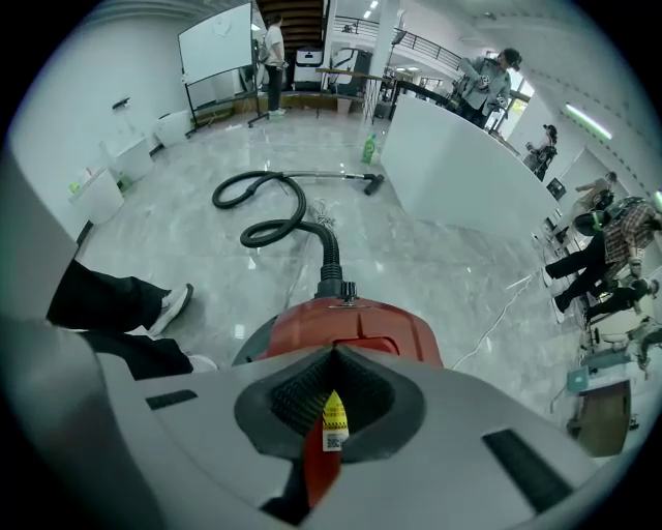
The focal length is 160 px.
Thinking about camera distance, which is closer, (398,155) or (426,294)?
(426,294)

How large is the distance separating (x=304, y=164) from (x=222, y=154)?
2.812ft

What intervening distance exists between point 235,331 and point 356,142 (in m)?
1.93

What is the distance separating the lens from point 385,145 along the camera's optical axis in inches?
42.66

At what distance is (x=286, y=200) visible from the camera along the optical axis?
830mm

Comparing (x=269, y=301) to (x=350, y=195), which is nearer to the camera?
(x=269, y=301)

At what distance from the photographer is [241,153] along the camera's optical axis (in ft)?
3.60

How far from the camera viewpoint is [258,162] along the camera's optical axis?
1030 mm

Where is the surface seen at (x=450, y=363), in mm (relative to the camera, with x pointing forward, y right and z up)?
(492, 473, -392)

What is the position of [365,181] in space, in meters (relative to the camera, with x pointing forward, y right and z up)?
(0.990, 0.215, 0.594)

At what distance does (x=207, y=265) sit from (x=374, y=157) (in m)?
1.52

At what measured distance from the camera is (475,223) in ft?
2.75

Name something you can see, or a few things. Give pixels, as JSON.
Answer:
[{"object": "vacuum cleaner", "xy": [353, 325]}]

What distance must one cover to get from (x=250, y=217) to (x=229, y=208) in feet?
0.59

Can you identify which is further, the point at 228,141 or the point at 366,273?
the point at 228,141

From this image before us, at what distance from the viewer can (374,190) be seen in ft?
3.10

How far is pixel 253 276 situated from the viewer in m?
0.60

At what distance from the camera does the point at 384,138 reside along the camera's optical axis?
1.65m
